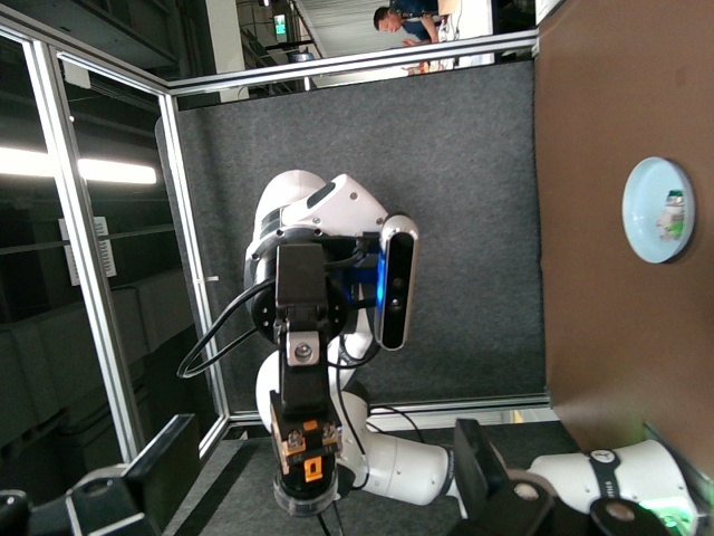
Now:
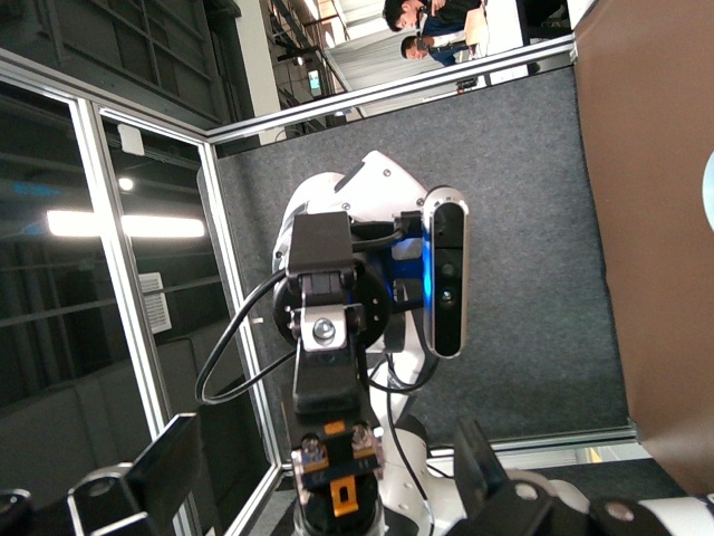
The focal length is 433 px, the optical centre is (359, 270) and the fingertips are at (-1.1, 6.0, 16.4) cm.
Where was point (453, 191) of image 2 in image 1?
[408, 221]
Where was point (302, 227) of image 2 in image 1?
[287, 261]
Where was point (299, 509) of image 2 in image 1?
[279, 474]
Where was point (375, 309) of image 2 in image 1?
[336, 314]
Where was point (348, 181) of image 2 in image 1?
[320, 200]
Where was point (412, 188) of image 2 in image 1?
[374, 208]
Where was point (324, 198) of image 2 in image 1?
[297, 211]
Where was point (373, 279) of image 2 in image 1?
[336, 290]
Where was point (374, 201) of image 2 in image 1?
[341, 219]
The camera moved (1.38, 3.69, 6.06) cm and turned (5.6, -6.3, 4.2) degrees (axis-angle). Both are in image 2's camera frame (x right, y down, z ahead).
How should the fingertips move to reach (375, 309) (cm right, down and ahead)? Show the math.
Match in image 1: (336, 314)
Lens distortion: small
Corrected for the turn = (336, 314) rotated by (-5.6, 6.3, -4.2) degrees = (389, 357)
Shift in y = 357 - 309 = 48 px
Pixels from centre = 357 - 270 = 87 px
Depth = (focal length * move down - pixels from centre * move ahead) / shift = (433 * 3.69 - 87 * 6.06) / 48 = (1597.77 - 527.22) / 48 = 1070.55 / 48 = 22.3 cm
Right of the camera = (x - centre x) * depth / focal length = (375 - 359) * 22.3 / 433 = 0.8 cm
Down from the camera = (y - centre y) * depth / focal length = (309 - 270) * 22.3 / 433 = 2.0 cm
From the fingertips = (right, down, depth) - fingertips = (0.8, 2.0, 22.3) - (-1.1, 6.0, 16.4) = (1.9, -4.0, 5.9) cm
Between the fingers? no
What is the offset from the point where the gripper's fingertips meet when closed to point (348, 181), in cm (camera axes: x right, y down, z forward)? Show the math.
Match in image 1: (320, 200)
Lens distortion: small
Corrected for the turn = (320, 200) rotated by (-5.6, 6.3, -4.2) degrees = (364, 244)
Shift in y = 244 - 181 = 63 px
Pixels from centre = 244 - 270 = -26 px
Depth = (focal length * move down - pixels from centre * move ahead) / shift = (433 * 3.69 - (-26) * 6.06) / 63 = (1597.77 - (-157.56)) / 63 = 1755.33 / 63 = 27.9 cm
Right of the camera = (x - centre x) * depth / focal length = (348 - 359) * 27.9 / 433 = -0.7 cm
Down from the camera = (y - centre y) * depth / focal length = (181 - 270) * 27.9 / 433 = -5.7 cm
From the fingertips = (right, down, depth) - fingertips = (-0.7, -5.7, 27.9) - (-1.1, 6.0, 16.4) = (0.4, -11.7, 11.5) cm
Between the fingers? no
